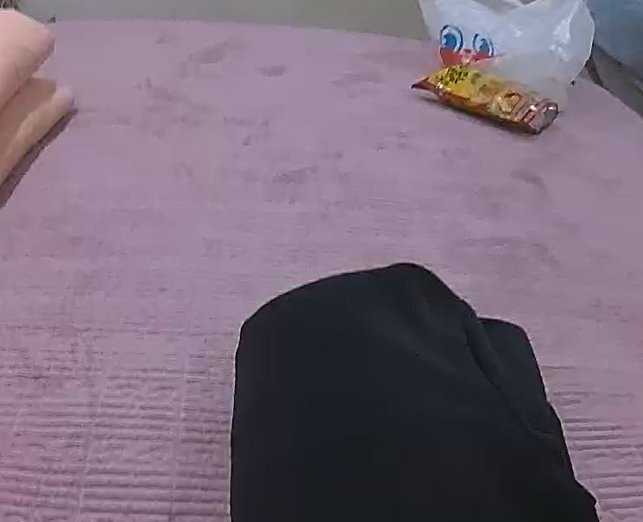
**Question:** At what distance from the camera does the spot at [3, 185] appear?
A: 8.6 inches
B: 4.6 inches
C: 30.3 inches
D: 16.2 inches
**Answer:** C

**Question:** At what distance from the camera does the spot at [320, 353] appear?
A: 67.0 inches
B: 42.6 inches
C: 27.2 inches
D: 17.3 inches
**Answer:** D

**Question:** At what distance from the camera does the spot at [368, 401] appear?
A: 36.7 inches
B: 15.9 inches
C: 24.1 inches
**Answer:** B

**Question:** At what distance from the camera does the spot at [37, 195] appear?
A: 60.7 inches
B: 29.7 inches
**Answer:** B

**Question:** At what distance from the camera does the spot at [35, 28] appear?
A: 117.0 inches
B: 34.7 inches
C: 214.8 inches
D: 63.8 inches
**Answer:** B

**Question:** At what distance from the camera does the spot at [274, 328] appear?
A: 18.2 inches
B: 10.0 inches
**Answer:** A

